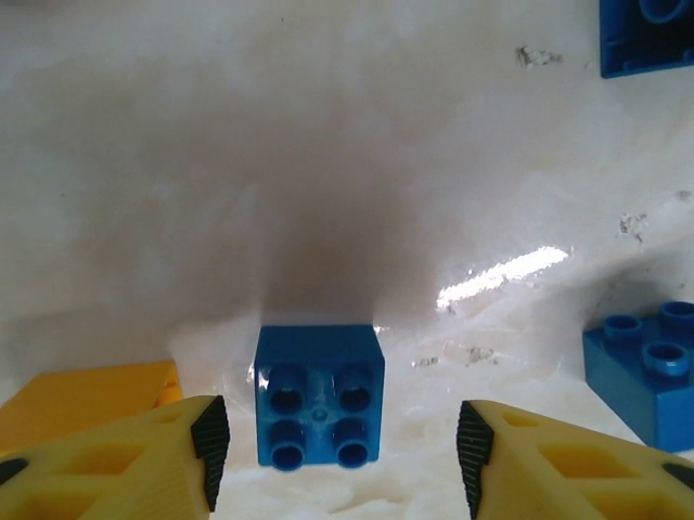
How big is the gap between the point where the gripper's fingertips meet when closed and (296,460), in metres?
0.022

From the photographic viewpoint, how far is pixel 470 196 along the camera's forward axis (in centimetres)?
11.2

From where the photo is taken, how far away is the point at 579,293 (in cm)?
12.3

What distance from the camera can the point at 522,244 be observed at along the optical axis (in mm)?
117

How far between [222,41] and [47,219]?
0.200ft

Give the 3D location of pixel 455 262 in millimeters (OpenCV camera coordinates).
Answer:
(32, 0, 117)

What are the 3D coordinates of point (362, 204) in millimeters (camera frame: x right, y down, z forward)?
(6, -15, 110)

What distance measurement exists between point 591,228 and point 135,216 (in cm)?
12.1

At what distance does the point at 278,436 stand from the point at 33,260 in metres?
0.076

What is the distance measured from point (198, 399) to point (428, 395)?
72 mm

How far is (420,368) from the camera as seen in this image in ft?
0.415

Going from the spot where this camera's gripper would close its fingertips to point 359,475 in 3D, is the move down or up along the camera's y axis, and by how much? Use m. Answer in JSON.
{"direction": "down", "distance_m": 0.034}

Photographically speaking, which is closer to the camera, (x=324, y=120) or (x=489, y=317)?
(x=324, y=120)

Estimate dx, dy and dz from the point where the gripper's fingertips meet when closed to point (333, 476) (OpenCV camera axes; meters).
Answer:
(-0.003, 0.034, 0.042)

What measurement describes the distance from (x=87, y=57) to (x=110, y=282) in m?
0.053

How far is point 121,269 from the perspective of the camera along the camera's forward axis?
0.110 metres

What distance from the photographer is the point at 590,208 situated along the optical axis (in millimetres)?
115

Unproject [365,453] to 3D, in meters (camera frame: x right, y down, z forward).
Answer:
(0.007, 0.047, 0.106)

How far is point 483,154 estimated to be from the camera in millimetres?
108

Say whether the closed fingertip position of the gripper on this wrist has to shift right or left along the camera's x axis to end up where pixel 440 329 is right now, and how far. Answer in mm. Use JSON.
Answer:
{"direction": "right", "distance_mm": 28}

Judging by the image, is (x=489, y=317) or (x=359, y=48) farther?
(x=489, y=317)

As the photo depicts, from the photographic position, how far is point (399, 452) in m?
0.136

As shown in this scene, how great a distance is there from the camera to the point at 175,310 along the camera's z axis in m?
0.114

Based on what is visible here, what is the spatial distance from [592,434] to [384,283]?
0.060 metres
